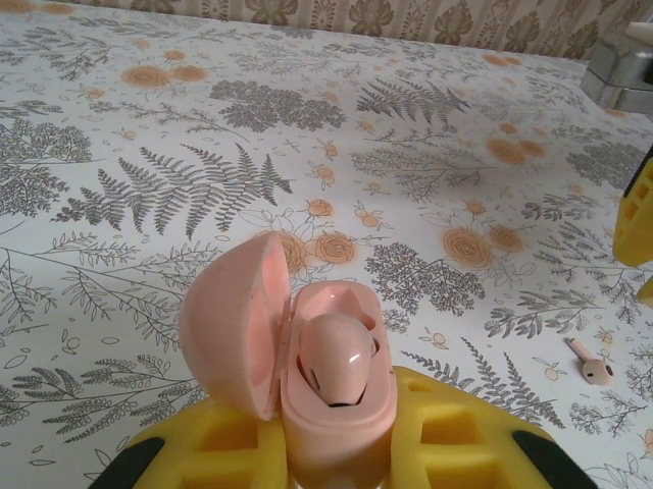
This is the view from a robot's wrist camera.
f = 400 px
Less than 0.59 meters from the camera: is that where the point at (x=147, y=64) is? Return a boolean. True
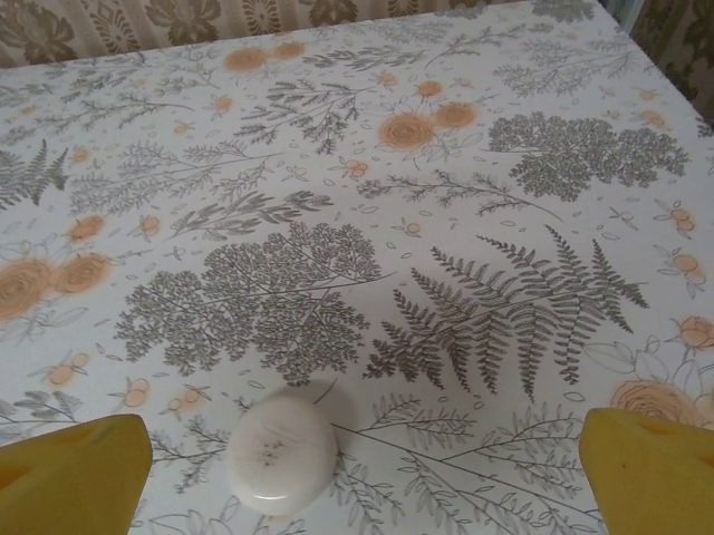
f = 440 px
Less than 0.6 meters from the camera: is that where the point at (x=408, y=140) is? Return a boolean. True
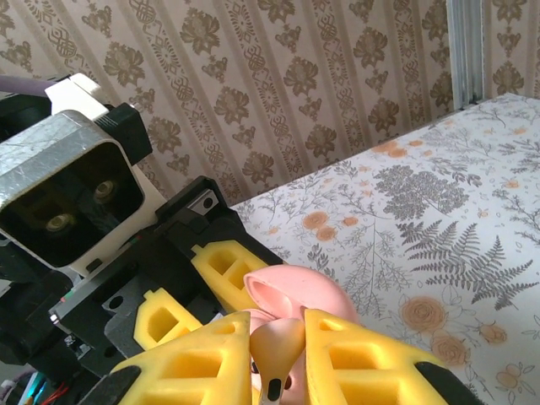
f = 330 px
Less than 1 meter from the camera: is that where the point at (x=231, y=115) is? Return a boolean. True
